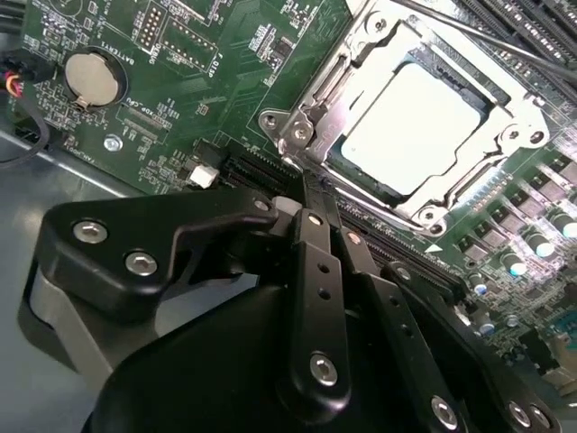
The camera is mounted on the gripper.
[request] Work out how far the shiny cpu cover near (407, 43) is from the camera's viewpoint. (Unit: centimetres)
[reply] 12.3 centimetres.
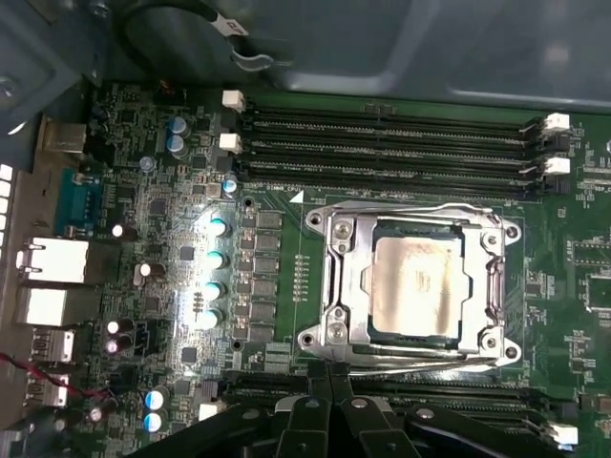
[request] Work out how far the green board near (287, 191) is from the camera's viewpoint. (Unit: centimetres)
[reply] 18.0 centimetres.
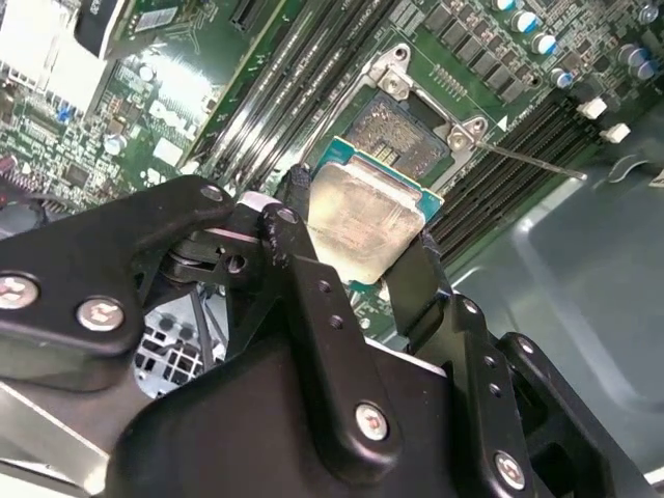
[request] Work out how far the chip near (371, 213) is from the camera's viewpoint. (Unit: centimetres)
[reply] 14.3 centimetres.
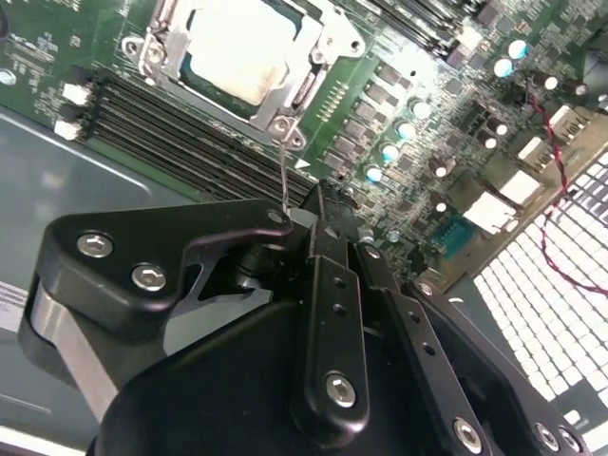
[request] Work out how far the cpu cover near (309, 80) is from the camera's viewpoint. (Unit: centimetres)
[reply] 18.5 centimetres.
